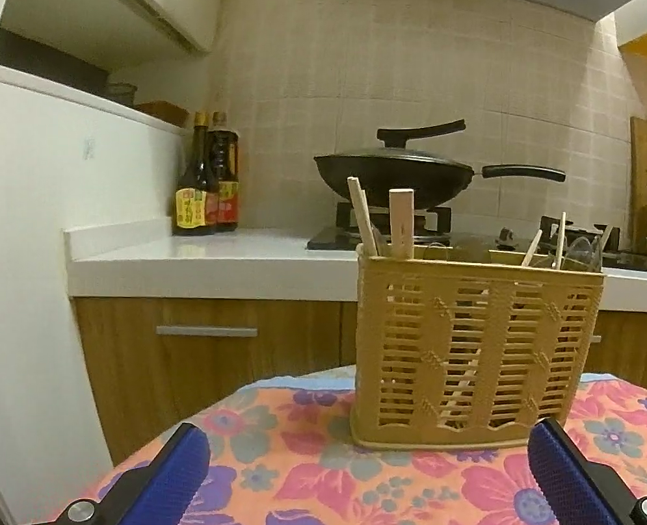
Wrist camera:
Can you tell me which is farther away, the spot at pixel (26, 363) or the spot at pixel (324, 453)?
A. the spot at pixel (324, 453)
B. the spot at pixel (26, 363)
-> B
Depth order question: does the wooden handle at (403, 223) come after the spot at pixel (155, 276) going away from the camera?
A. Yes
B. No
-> B
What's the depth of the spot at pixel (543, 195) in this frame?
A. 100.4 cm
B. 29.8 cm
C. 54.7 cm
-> A
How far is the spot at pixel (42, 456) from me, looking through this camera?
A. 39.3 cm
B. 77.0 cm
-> A
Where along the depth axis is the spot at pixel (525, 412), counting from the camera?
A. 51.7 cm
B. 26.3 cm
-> B
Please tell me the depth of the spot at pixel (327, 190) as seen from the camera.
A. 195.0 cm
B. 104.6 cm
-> B
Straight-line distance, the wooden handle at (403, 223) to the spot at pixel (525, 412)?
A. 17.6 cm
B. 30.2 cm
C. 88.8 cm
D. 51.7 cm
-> A
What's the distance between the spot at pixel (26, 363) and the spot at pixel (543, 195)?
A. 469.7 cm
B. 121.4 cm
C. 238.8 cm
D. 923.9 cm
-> B
